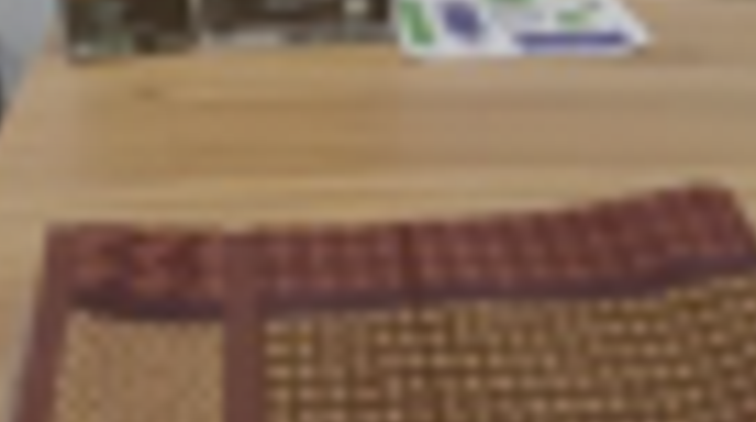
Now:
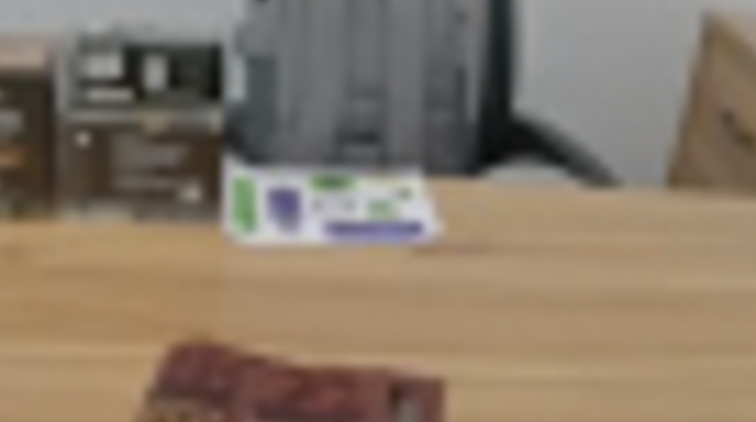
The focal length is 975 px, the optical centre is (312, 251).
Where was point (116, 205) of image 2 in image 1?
[266, 28]
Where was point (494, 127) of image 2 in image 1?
out of view
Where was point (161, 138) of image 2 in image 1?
out of view
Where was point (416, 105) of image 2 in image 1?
out of view
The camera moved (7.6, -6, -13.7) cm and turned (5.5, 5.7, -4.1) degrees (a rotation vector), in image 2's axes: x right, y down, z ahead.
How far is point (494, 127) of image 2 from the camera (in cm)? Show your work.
In image 1: out of view, so can't triangulate
Depth by eye ~ 148.0 cm
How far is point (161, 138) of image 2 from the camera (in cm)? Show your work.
In image 1: out of view, so can't triangulate
Depth by eye ~ 82.7 cm
